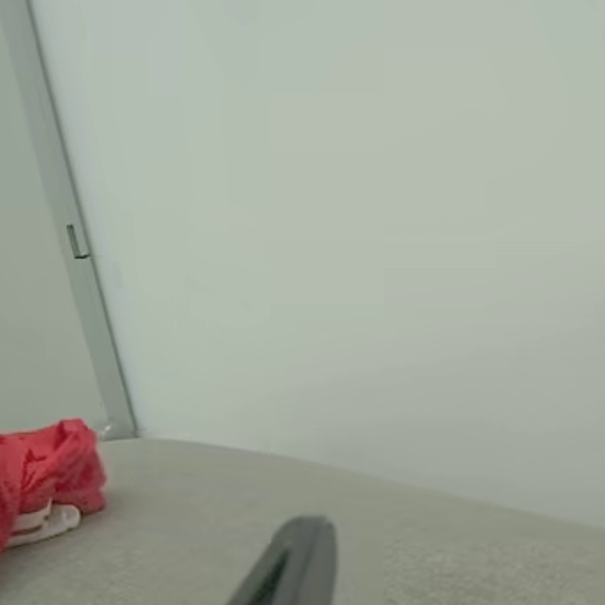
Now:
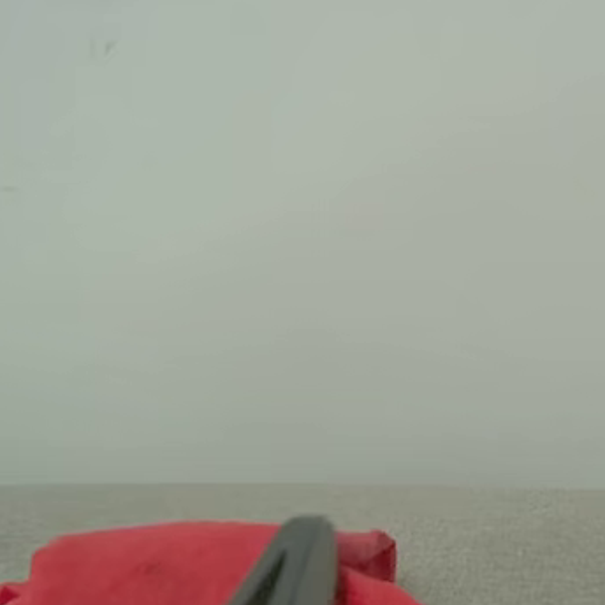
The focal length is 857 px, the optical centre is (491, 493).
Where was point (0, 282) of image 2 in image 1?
[487, 277]
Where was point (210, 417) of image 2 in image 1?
out of view
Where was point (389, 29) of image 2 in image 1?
out of view
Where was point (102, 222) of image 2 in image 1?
out of view
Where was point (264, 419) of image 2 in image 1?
out of view
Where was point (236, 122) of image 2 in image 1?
out of view
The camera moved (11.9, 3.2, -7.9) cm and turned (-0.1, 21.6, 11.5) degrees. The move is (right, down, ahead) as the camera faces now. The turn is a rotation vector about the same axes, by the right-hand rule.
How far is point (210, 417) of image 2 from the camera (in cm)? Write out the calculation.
Same point in image 1: out of view, so can't triangulate
Estimated depth ~ 70.6 cm
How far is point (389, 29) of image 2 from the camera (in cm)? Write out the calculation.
Same point in image 1: out of view, so can't triangulate
Estimated depth ~ 55.8 cm
